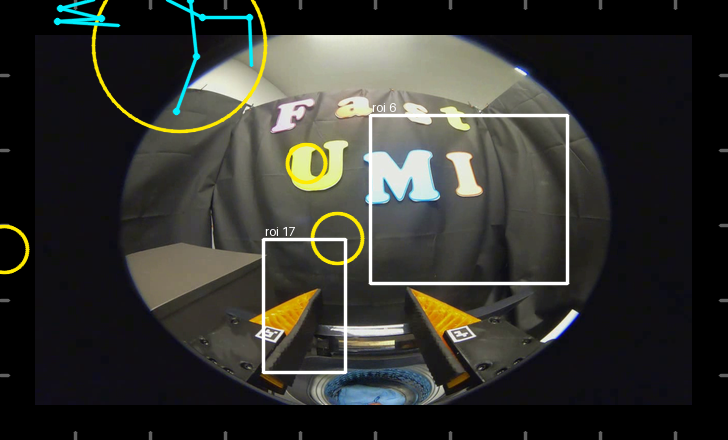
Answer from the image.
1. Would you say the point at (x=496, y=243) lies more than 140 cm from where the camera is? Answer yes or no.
no
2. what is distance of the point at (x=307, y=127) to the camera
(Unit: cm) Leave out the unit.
77.0
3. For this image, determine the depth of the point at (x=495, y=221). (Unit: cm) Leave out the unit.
70.9
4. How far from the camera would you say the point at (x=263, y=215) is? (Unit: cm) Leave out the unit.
72.8
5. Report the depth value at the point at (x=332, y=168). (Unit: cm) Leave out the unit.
76.8
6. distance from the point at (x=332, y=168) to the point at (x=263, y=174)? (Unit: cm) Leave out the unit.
37.8
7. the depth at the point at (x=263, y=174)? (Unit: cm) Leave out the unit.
72.0
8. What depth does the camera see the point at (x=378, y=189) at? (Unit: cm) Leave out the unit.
74.8
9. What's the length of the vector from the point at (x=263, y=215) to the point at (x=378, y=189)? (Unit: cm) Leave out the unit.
59.1
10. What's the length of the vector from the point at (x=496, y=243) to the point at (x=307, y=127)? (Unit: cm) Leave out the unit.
129.8
